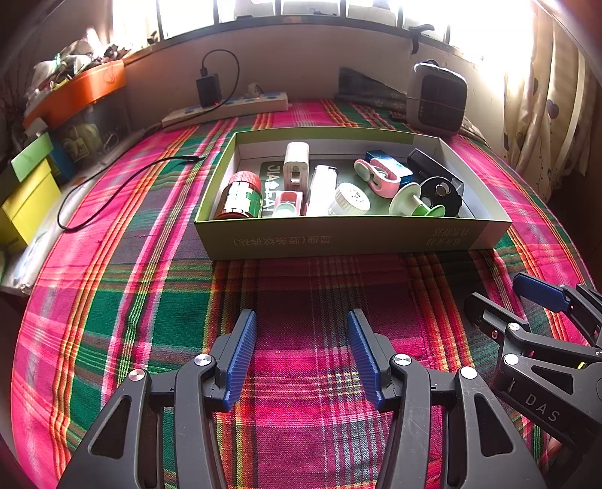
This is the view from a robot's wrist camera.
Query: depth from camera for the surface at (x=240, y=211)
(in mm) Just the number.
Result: 135
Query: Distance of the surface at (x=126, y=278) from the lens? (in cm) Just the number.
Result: 14.3
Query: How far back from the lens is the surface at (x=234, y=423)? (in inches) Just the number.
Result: 3.5
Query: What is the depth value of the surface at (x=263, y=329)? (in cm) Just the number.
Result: 12.3
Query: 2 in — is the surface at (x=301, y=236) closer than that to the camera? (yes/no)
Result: No
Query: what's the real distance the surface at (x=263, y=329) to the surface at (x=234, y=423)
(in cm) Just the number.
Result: 5.5
